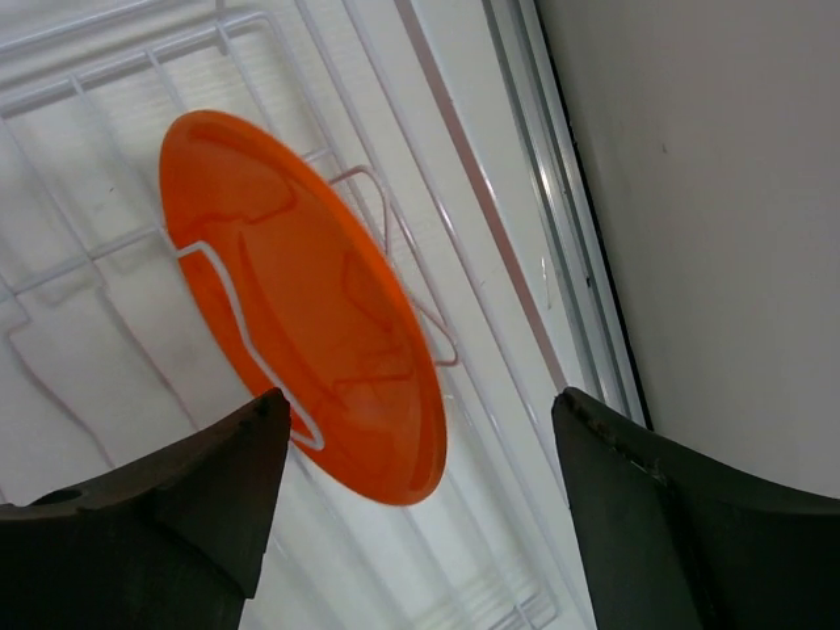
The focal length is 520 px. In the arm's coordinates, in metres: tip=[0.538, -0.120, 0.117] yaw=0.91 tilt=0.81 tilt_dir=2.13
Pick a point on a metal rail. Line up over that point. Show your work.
Metal rail: at (551, 236)
Spot straight below the gripper: (419, 399)
Error right in the picture ≈ 0.131 m
Error up in the picture ≈ 0.056 m
Picture right, in the arm's axes = (cos(yaw), sin(yaw)) = (cos(0.91), sin(0.91)) = (0.614, 0.790)
Picture up, in the arm's axes = (-sin(yaw), cos(yaw)) = (-0.790, 0.614)
Move = error right × picture right + error up × picture up = 0.131 × (0.614, 0.790) + 0.056 × (-0.790, 0.614) = (0.036, 0.138) m
New position = tip + move = (0.538, -0.120) + (0.036, 0.138) = (0.574, 0.018) m
Length of the move = √(0.036² + 0.138²) = 0.143 m
Lined up already (within 0.02 m)? 0.143 ≥ 0.02, so no
